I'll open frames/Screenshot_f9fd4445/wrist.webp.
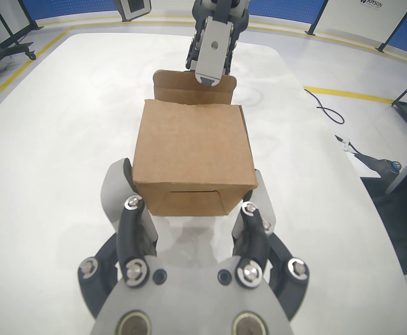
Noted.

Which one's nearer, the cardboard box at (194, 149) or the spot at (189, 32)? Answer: Of the two, the cardboard box at (194, 149) and the spot at (189, 32), the one nearest the camera is the cardboard box at (194, 149).
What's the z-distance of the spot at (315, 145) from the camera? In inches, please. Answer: The distance from the camera to the spot at (315, 145) comes out to 9.2 in.
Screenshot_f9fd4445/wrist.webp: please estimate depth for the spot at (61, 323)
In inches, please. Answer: From where the picture was taken, the spot at (61, 323) is about 4.3 in away.
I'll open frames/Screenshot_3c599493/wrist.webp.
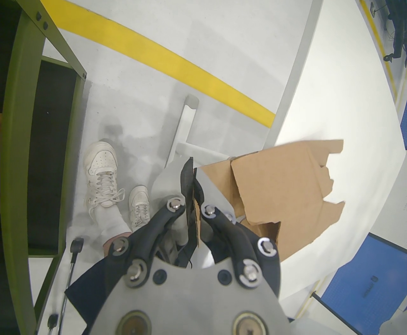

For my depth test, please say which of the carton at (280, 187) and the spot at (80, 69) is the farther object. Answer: Depth comparison of the carton at (280, 187) and the spot at (80, 69): the farther is the spot at (80, 69).
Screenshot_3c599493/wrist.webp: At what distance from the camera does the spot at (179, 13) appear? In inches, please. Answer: The photo places the spot at (179, 13) at a depth of 24.1 in.
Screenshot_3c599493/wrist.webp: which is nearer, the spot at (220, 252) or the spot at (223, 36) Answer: Between the spot at (220, 252) and the spot at (223, 36), the one more in the foreground is the spot at (220, 252).
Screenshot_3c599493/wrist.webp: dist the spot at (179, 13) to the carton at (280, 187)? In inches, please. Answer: As the crow flies, the spot at (179, 13) to the carton at (280, 187) is 32.9 in.
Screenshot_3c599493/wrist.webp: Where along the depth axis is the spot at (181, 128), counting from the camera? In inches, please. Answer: The spot at (181, 128) appears at a camera distance of 29.0 in.
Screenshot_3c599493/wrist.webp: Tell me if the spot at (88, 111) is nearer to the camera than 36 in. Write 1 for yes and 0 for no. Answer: 1
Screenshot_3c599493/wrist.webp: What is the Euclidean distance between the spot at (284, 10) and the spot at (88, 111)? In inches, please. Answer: The distance from the spot at (284, 10) to the spot at (88, 111) is 48.2 in.
